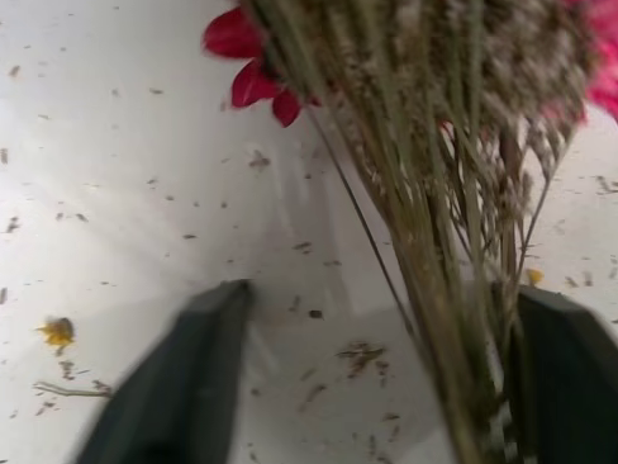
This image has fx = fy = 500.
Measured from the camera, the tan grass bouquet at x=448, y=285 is 84 millimeters away.
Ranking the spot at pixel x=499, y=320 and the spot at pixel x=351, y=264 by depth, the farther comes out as the spot at pixel x=351, y=264.
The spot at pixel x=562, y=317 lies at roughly 80 millimeters from the camera.
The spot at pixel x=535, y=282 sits 109 millimeters from the camera.
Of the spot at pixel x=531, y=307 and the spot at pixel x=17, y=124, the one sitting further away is the spot at pixel x=17, y=124.
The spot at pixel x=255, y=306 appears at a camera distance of 109 millimeters.
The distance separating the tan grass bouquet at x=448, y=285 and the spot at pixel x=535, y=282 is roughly 36 millimeters.
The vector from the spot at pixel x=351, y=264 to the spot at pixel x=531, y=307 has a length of 38 millimeters.
